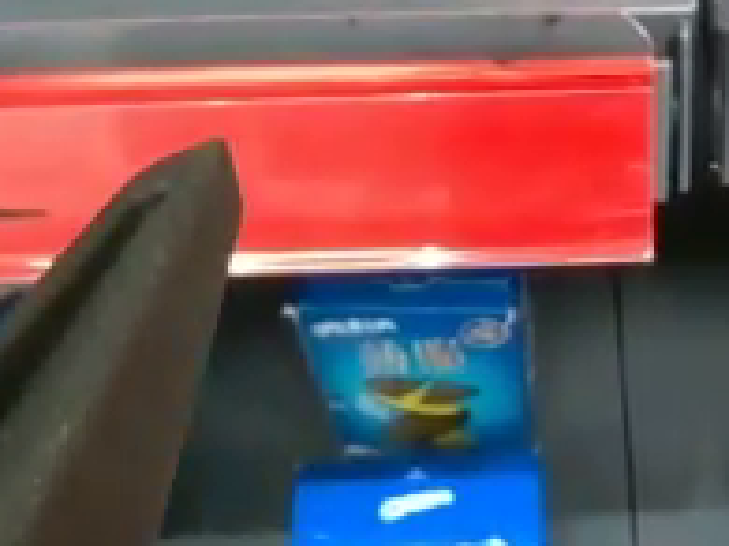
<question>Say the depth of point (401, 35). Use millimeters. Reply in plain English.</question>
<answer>The camera is separated from point (401, 35) by 225mm.</answer>
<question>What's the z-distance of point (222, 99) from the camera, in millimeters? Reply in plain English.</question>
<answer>The distance between the lens and point (222, 99) is 230mm.</answer>
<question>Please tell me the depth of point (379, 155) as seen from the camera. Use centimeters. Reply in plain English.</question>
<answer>The z-distance from the camera to point (379, 155) is 23.2cm.</answer>
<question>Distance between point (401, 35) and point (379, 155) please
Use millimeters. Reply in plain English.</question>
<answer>The vector from point (401, 35) to point (379, 155) has a length of 23mm.</answer>
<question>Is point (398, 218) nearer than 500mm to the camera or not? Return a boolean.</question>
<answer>true</answer>
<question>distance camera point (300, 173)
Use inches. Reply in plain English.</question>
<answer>From where the picture was taken, point (300, 173) is about 9.3in away.</answer>
